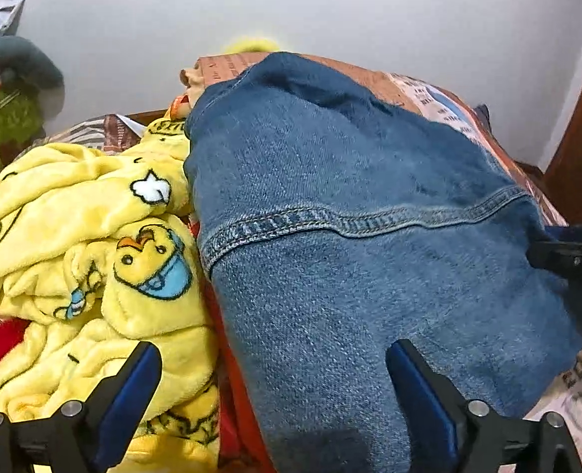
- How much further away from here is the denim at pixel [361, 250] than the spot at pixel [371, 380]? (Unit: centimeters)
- 3.5 centimeters
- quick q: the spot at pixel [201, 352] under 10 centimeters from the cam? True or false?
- False
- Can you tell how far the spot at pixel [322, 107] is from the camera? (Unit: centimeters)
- 19.1 centimeters
